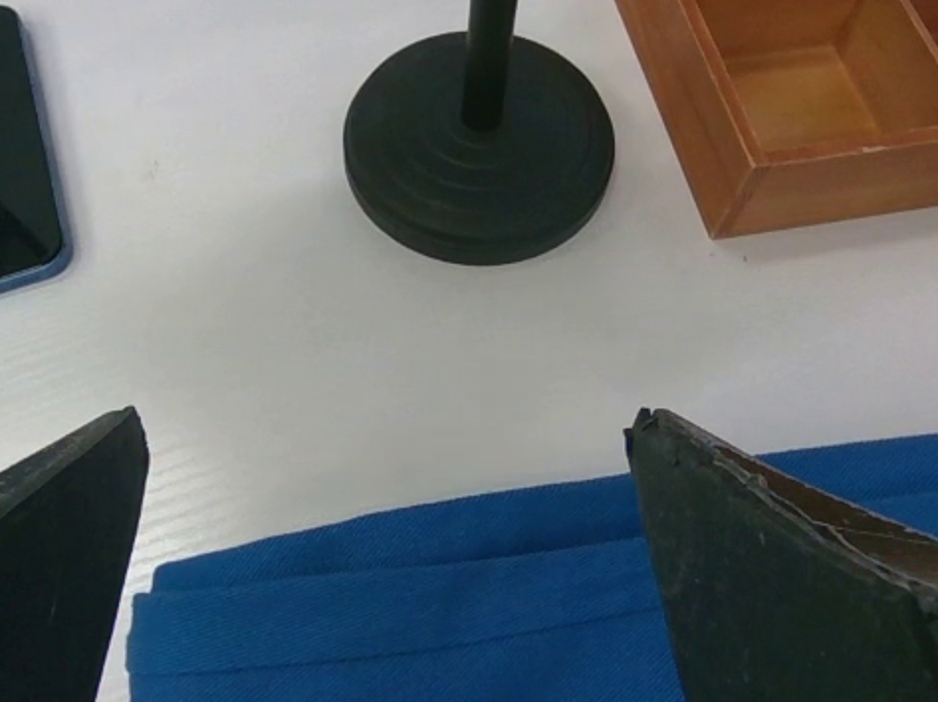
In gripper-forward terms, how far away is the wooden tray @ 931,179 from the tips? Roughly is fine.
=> 17 cm.
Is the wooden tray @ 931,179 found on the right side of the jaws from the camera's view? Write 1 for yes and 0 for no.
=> 1
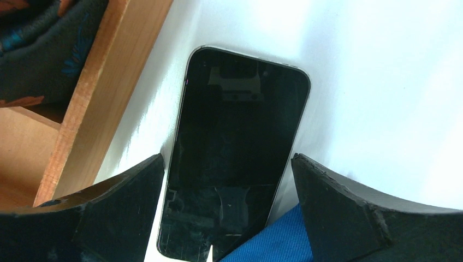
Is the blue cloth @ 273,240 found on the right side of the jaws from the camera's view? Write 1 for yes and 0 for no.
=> 1
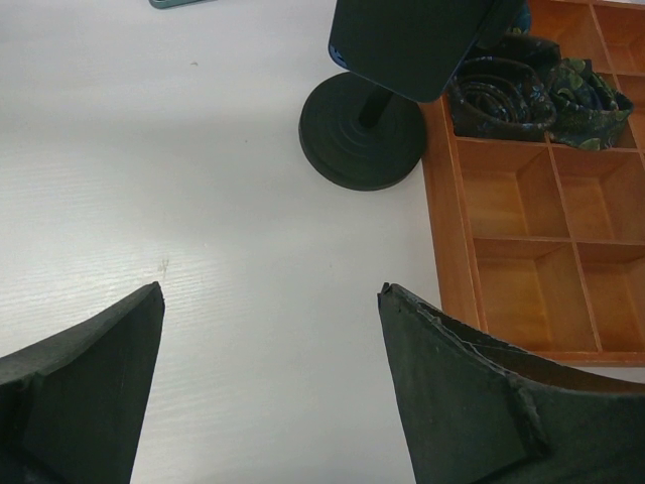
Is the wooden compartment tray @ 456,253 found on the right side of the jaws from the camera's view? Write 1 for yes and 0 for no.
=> 1
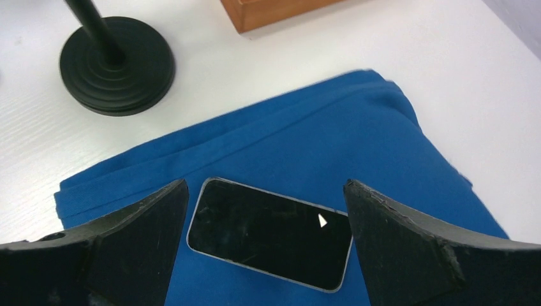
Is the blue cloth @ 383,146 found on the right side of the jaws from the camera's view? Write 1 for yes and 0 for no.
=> 1
